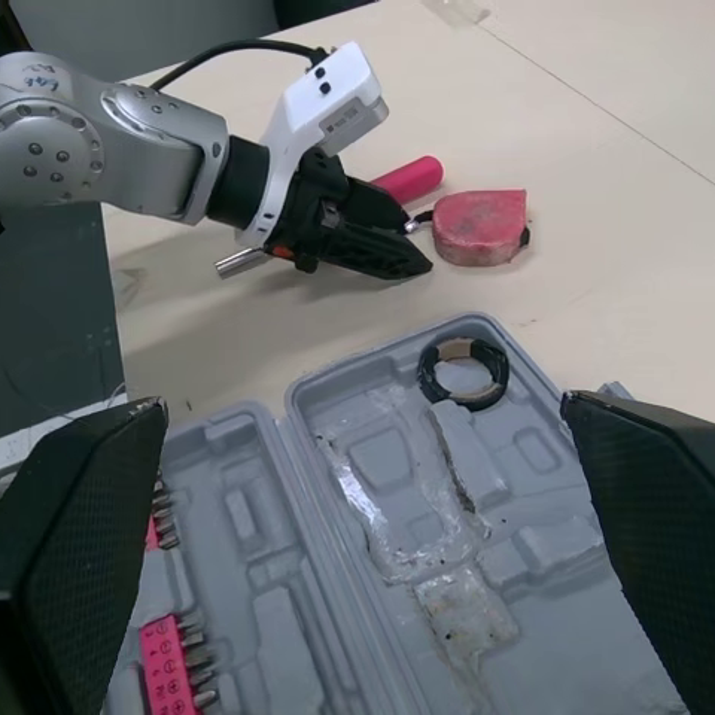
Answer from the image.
- the black tape roll width (real) (metres): 0.044
- depth to the pink tool handle at x=419, y=178 (metres): 0.407
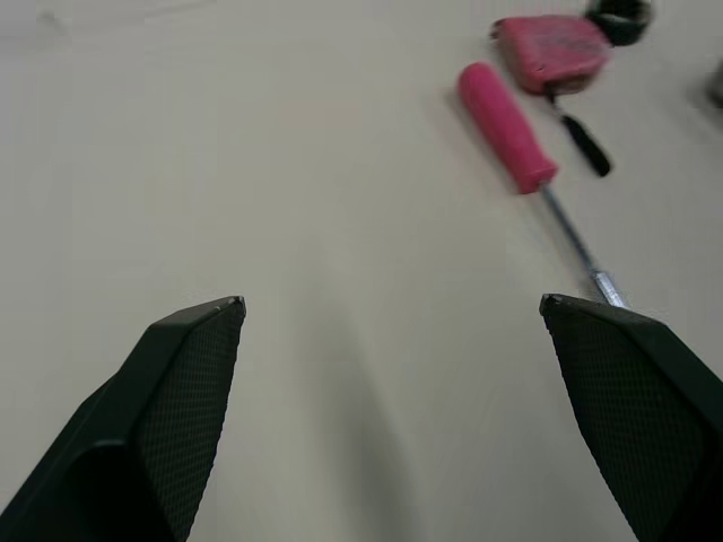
- the pink tool handle width (real) (metres): 0.021
- depth to the pink tool handle (metres): 0.234
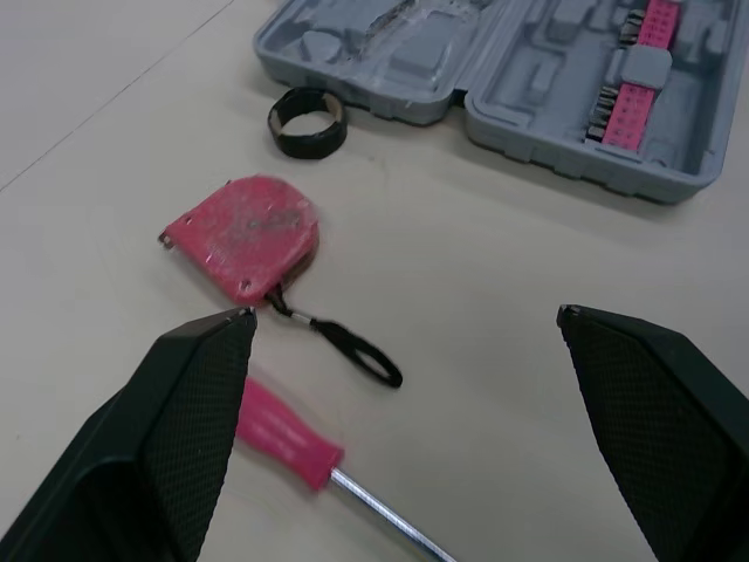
- depth to the black tape roll (metres): 0.264
